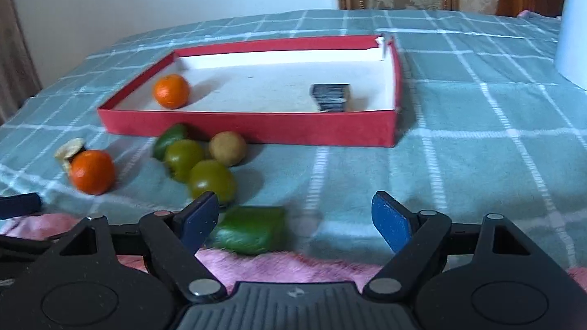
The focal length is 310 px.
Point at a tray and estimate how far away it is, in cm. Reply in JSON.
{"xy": [251, 88], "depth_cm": 35.8}
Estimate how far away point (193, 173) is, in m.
0.20
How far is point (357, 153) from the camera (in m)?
0.24
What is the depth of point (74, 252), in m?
0.07
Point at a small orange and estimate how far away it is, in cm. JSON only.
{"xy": [92, 167], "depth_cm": 21.5}
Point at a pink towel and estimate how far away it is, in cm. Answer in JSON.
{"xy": [288, 269], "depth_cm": 14.1}
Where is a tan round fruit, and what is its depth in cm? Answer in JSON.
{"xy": [226, 145], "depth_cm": 23.5}
